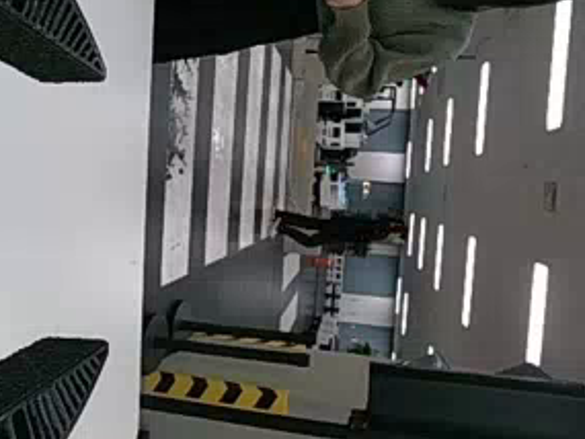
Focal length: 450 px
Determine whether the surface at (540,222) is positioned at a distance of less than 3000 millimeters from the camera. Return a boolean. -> False
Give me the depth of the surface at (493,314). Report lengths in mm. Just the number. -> 5203
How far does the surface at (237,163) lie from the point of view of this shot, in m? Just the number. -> 3.92
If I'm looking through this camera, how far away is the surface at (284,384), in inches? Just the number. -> 100
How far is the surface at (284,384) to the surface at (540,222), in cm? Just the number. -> 288
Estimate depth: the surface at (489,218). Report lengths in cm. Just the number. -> 565
